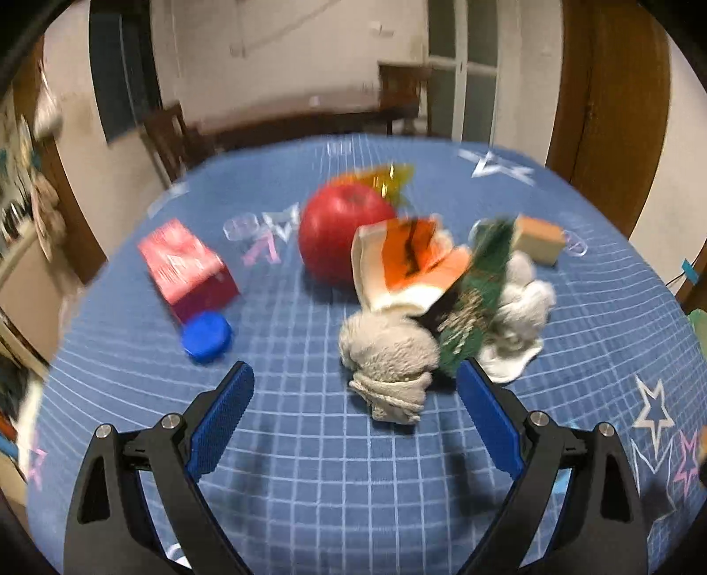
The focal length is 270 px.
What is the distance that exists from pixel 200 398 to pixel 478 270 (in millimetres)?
144

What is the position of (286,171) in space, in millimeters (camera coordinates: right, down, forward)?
(-107, -187, 381)

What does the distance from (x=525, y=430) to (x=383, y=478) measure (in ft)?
0.270

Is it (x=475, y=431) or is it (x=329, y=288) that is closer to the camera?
(x=475, y=431)

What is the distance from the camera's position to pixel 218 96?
4.935 feet

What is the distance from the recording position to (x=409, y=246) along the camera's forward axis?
177mm

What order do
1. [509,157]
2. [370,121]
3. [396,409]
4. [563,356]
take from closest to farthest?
[396,409] → [563,356] → [509,157] → [370,121]

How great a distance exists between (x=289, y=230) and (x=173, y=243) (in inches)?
4.70

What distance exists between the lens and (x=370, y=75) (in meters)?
1.520

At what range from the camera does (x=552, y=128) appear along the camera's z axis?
130.9 centimetres

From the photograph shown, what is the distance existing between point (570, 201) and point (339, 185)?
376 mm

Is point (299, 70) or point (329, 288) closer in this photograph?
point (329, 288)

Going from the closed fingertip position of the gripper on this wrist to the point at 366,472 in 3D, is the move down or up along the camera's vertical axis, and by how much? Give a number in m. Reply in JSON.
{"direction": "down", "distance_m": 0.057}

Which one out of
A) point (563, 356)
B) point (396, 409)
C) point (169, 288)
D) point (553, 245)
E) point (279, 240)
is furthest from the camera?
point (279, 240)

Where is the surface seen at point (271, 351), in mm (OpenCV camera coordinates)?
(-57, 39, 172)

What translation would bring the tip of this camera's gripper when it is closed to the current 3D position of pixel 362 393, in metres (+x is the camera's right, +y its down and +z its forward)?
(0.003, 0.018, 0.006)

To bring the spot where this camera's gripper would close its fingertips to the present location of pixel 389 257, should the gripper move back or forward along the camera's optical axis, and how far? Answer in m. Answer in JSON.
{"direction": "forward", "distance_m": 0.036}

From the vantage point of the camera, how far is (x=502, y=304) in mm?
142

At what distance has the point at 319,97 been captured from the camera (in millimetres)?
1070

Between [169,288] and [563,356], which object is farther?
[169,288]

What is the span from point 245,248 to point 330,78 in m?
1.985

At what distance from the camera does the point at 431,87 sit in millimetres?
1666

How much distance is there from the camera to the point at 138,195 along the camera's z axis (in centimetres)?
116.1

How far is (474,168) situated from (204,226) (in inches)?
15.83

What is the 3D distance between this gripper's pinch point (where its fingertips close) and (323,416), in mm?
40

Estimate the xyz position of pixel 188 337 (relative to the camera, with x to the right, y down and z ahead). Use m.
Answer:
(-0.122, 0.032, 0.168)

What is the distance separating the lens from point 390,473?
115 mm
